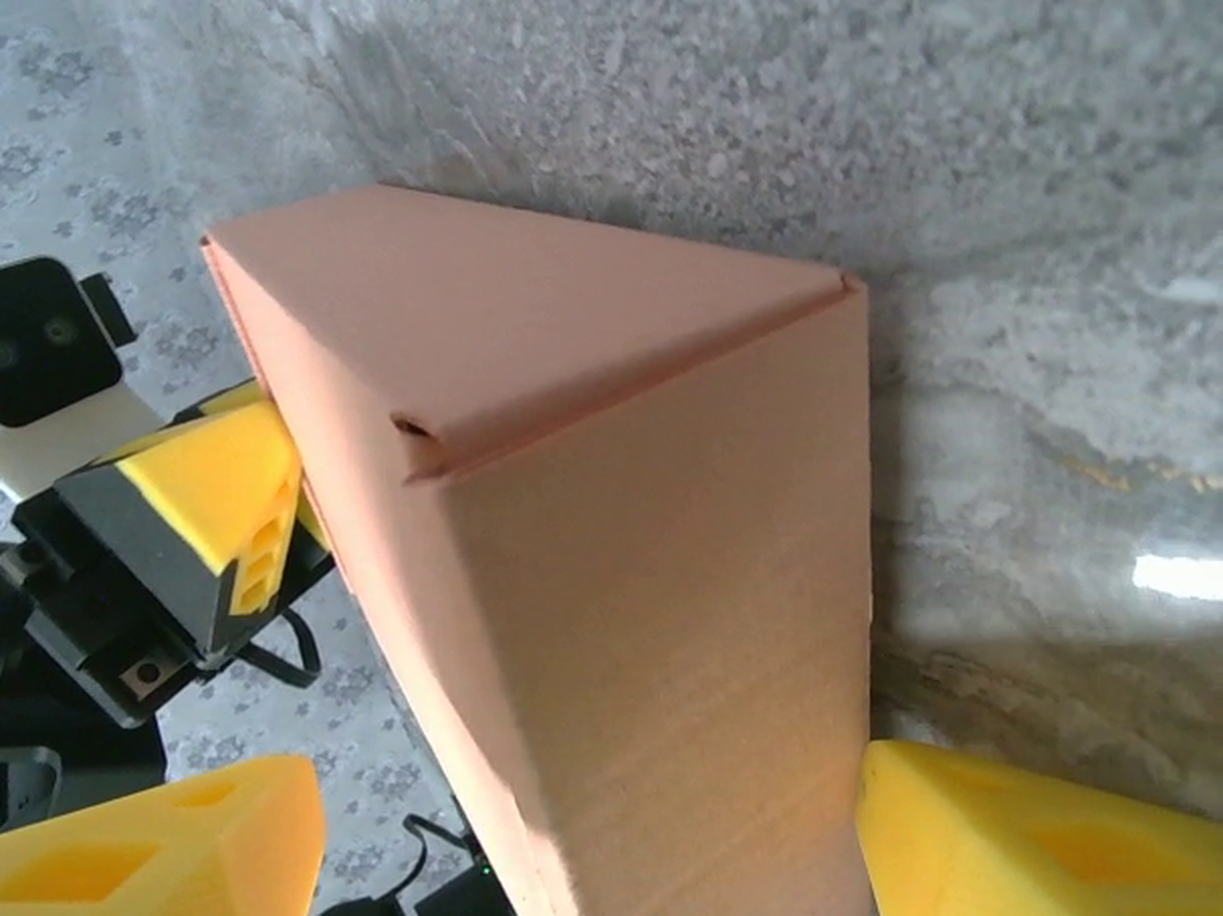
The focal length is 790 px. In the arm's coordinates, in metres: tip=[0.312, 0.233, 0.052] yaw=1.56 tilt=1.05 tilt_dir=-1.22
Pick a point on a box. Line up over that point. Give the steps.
Box: pixel (638, 608)
Going straight down, the gripper lands at: (825, 637)
Error right in the picture: about 0.003 m
Error up in the picture: about 0.035 m
Picture right, in the arm's axes = (cos(yaw), sin(yaw)) = (cos(1.56), sin(1.56)) = (0.011, 1.000)
Picture up, in the arm's axes = (-sin(yaw), cos(yaw)) = (-1.000, 0.011)
Move = error right * picture right + error up * picture up = 0.003 * (0.011, 1.000) + 0.035 * (-1.000, 0.011) = (-0.035, 0.003) m
New position = tip + move = (0.312, 0.233) + (-0.035, 0.003) = (0.277, 0.236) m
Distance to move = sqrt((-0.035)^2 + 0.003^2) = 0.035 m
Lined up to begin with (within 0.02 m)? 0.035 >= 0.02, so no
